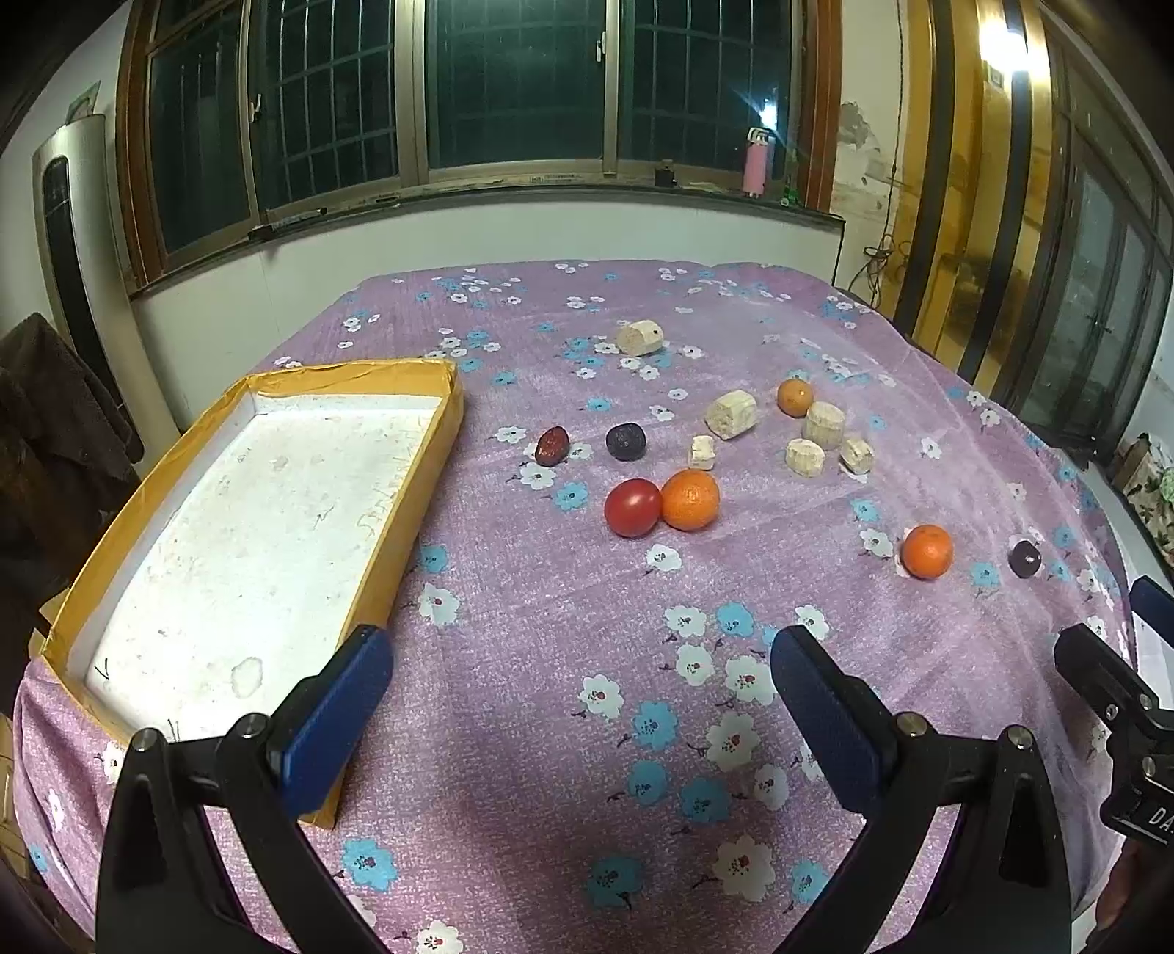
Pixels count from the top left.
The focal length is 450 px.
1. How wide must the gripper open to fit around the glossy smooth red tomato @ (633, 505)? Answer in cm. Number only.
2.9
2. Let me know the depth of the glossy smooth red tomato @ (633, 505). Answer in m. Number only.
0.230
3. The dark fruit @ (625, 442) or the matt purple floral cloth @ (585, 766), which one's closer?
matt purple floral cloth
